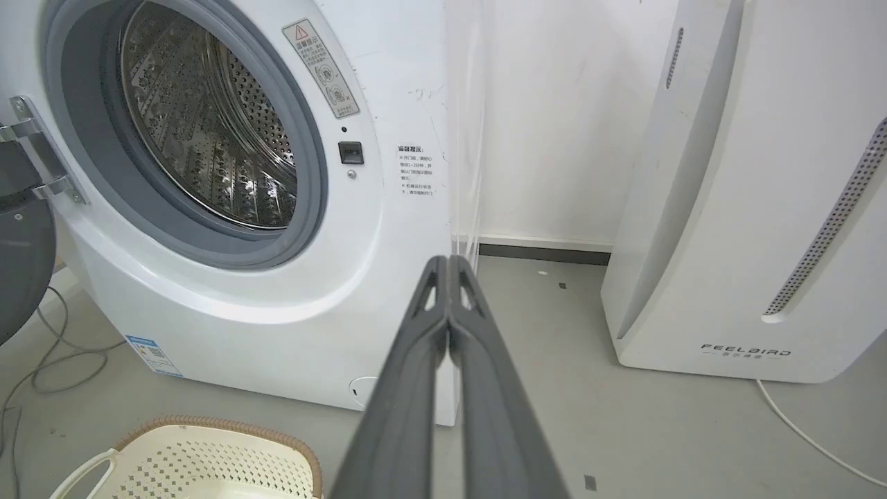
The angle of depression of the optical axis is 36 deg.
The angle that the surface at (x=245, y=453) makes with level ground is 82 deg.
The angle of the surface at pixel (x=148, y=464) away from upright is 6 deg.
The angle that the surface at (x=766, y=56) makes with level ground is 88 deg.
